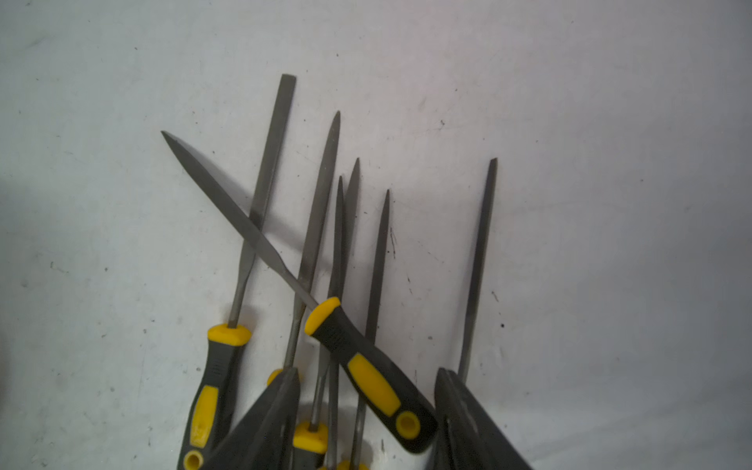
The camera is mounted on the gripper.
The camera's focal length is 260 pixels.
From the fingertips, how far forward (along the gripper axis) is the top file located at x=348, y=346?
About 0.3 inches
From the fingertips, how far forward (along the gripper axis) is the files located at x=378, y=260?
About 1.8 inches
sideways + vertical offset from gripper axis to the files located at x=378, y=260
0.2 inches to the right, 0.8 inches up
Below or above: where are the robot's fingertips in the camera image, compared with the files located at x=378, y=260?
Below
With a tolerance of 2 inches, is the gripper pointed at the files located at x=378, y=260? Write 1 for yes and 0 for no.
1
